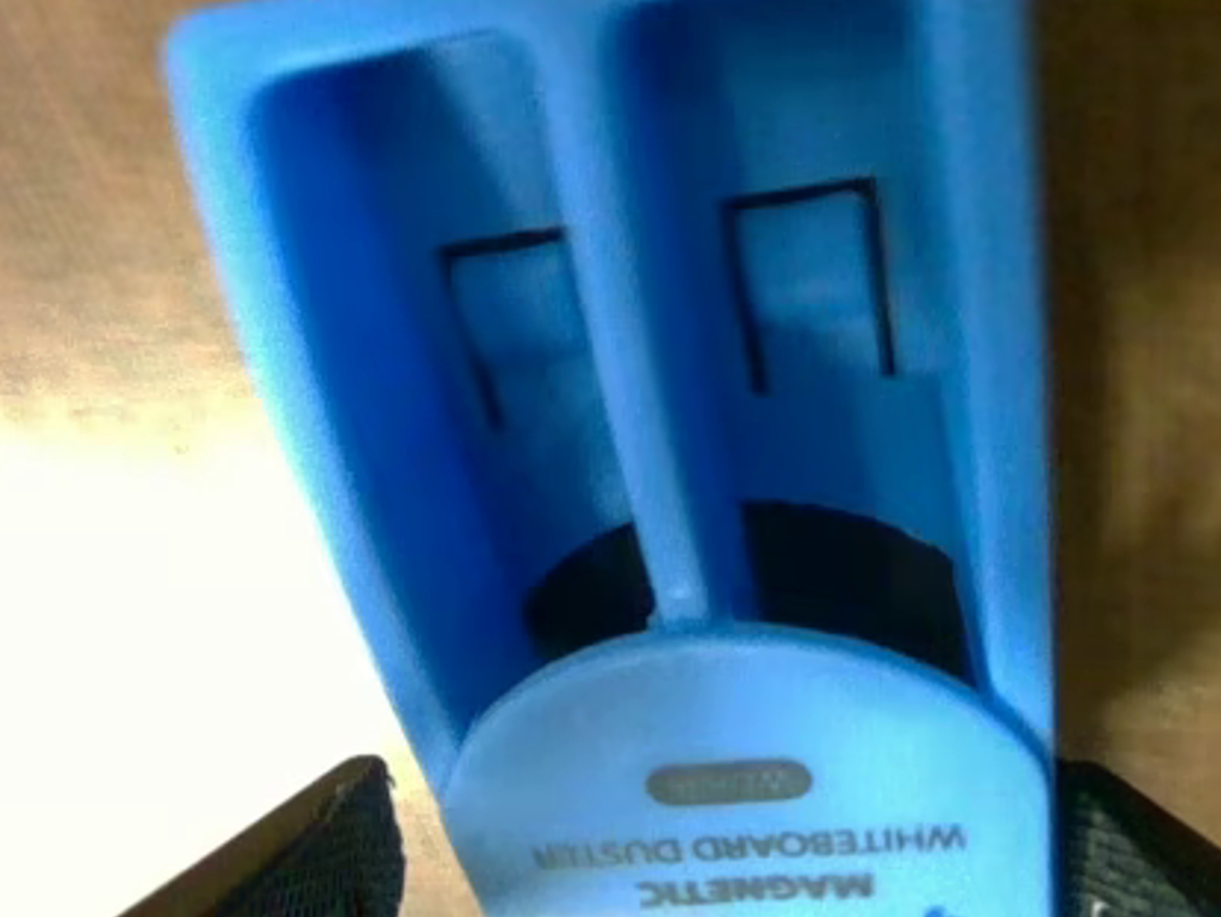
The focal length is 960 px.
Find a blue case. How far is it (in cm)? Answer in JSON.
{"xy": [611, 163], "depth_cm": 6.1}
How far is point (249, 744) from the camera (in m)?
0.116
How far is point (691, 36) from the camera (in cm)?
6.4
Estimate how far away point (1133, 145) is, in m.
0.077
